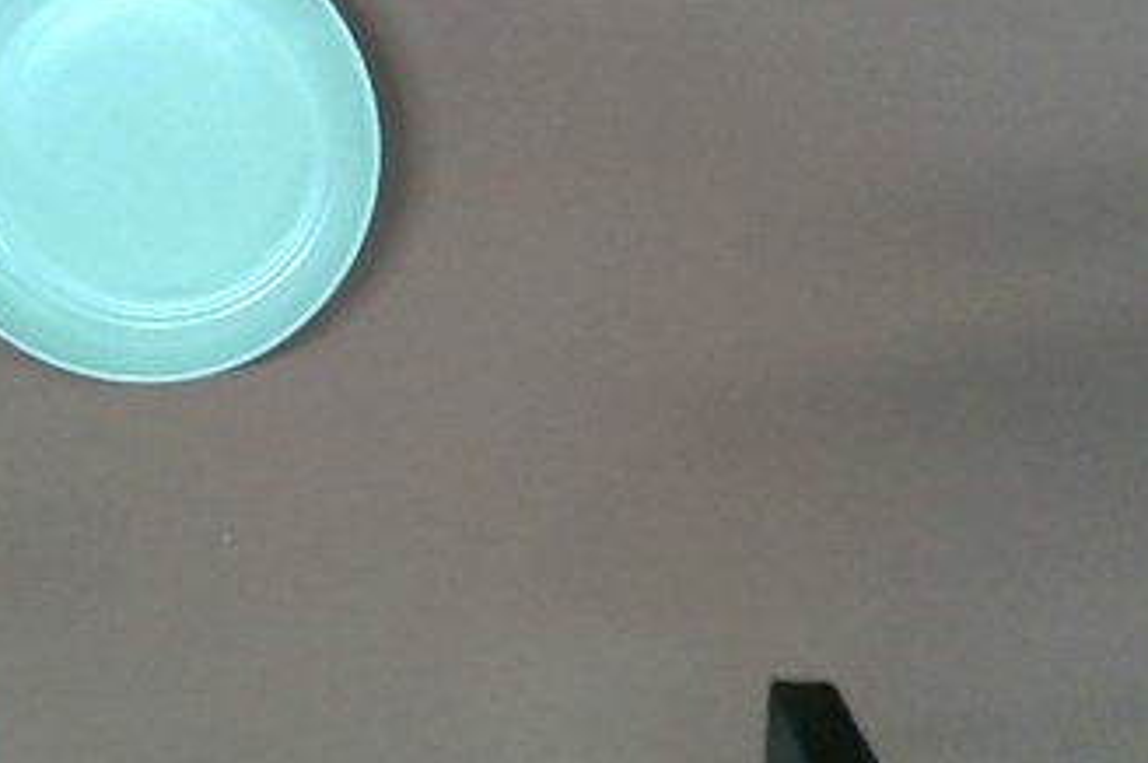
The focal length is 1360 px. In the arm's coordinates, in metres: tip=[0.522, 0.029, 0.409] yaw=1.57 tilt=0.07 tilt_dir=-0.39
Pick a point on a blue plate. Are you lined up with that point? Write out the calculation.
Blue plate: pixel (131, 106)
Spot straight below the gripper: (461, 184)
Error right in the picture ≈ -0.137 m
Error up in the picture ≈ 0.034 m
Picture right, in the arm's axes = (cos(yaw), sin(yaw)) = (cos(1.57), sin(1.57)) = (0.001, 1.000)
Picture up, in the arm's axes = (-sin(yaw), cos(yaw)) = (-1.000, 0.001)
Move = error right × picture right + error up × picture up = -0.137 × (0.001, 1.000) + 0.034 × (-1.000, 0.001) = (-0.034, -0.137) m
Target = tip + move = (0.522, 0.029) + (-0.034, -0.137) = (0.488, -0.108) m
Distance to move = √((-0.034)² + (-0.137)²) = 0.141 m
Lined up (within 0.02 m)? 0.141 ≥ 0.02, so no
